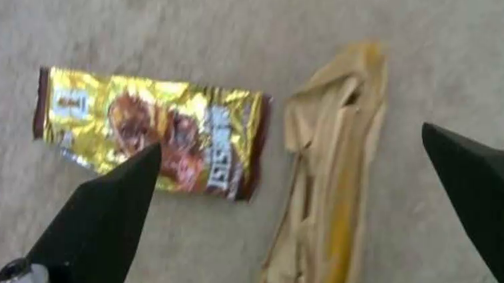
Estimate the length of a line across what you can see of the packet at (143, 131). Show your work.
Real size ≈ 20.7 cm
Edge pixels: (34, 117), (262, 148)
Apparent size = sqrt((262 - 34)^2 + (148 - 117)^2) = 230 px
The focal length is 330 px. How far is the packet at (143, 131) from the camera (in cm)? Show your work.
Depth = focal length * real size / apparent size = 330 * 20.7 / 230 = 29.7 cm
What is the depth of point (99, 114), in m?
0.291
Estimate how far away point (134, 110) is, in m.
0.290
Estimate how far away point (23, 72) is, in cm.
32.8
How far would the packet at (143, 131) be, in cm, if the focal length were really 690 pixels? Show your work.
Depth = focal length * real size / apparent size = 690 * 20.7 / 230 = 62.1 cm
